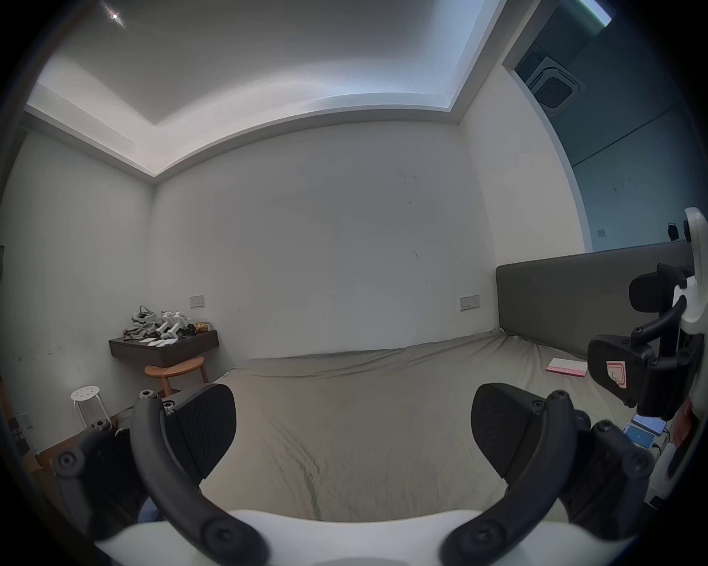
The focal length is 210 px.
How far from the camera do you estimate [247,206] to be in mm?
1465

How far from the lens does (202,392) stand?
0.064 m

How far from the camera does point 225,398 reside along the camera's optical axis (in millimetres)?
79

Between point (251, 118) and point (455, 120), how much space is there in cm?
186.3

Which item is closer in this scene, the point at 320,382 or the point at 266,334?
the point at 320,382

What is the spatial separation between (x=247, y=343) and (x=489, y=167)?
7.672 feet

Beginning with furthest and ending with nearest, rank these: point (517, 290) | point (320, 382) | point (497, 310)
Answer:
point (497, 310)
point (517, 290)
point (320, 382)

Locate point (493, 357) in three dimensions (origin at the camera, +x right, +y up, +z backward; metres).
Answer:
(0.775, -0.410, -0.958)

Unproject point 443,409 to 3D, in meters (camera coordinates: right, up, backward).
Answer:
(0.325, -0.462, -0.634)

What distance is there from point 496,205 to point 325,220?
51.75 inches

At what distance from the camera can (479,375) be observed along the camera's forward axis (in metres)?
0.814

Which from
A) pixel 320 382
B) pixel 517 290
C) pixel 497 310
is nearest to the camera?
pixel 320 382

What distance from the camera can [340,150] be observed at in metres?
1.453

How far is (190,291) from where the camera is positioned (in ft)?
4.821

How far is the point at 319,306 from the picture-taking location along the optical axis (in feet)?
4.751

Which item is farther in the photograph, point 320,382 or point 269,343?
point 269,343

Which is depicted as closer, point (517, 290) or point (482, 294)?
point (517, 290)

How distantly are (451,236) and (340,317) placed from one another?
101.4 cm

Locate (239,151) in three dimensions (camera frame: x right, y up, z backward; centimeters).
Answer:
(-104.2, 120.7, -147.1)

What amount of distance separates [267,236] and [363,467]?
1.501 meters

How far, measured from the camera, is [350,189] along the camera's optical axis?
4.756 ft

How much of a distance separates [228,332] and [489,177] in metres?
2.413

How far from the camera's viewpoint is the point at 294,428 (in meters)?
0.627
